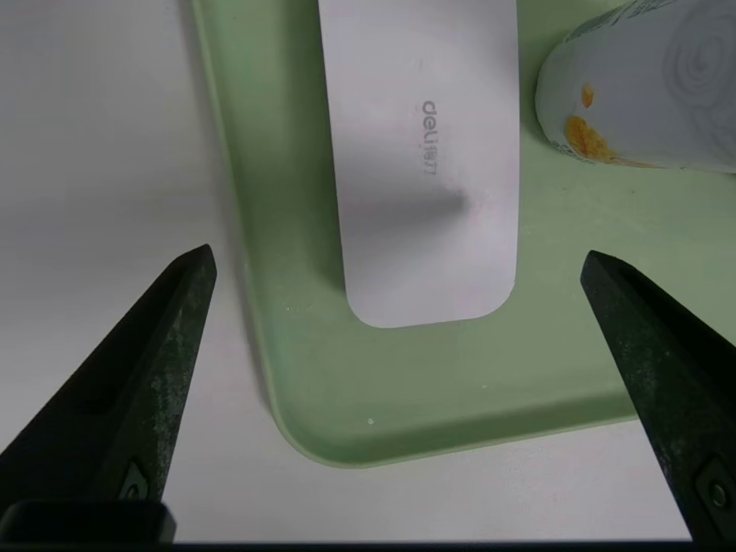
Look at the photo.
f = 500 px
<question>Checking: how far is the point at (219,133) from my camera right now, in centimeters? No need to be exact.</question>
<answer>18 cm</answer>
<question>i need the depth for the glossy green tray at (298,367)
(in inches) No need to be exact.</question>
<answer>8 in</answer>
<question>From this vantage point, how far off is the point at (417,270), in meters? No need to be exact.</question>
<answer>0.17 m</answer>
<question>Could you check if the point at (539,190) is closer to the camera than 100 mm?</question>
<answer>nope</answer>
